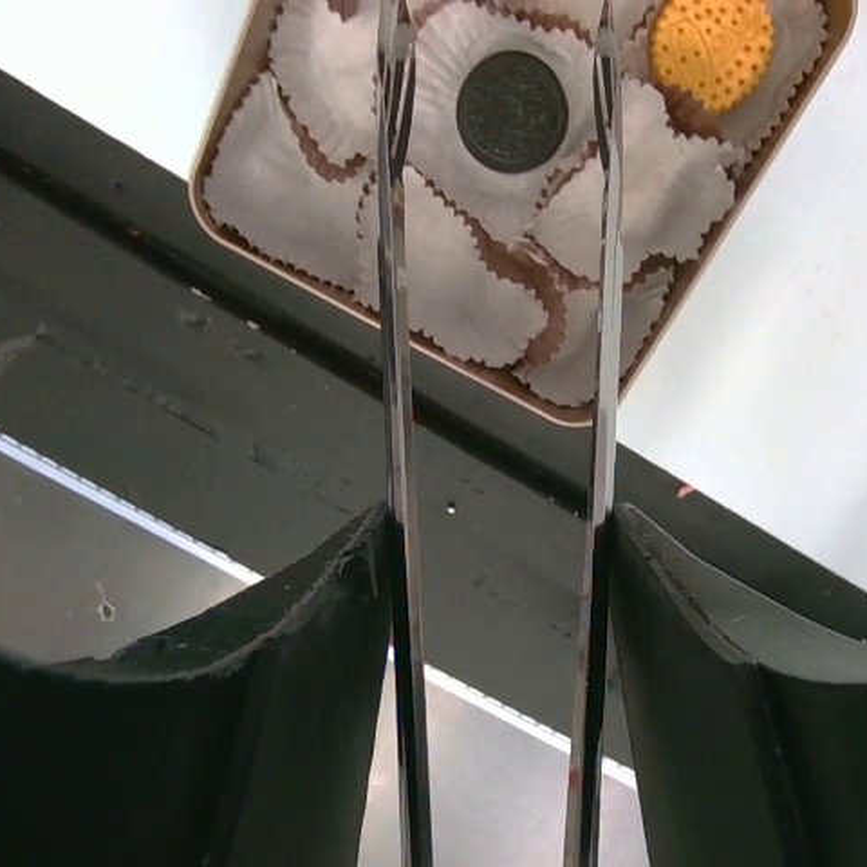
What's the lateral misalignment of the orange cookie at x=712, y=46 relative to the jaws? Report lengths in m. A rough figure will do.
0.08 m right

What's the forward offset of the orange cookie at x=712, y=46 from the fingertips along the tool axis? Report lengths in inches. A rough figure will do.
8 in

